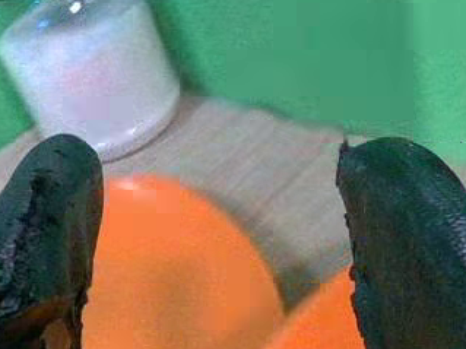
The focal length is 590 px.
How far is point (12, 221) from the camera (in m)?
0.073
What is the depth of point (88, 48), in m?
0.379
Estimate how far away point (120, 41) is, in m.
0.385
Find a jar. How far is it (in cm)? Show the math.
Pixel: (67, 18)
Opposite edges: (6, 70), (146, 0)
Size in the image = √((146 − 6)² + (70 − 0)²) = 157 px
Physical size ≈ 10.7 cm
Distance = focal length × physical size / size in the image = 590 × 10.7 / 157 = 40.2 cm
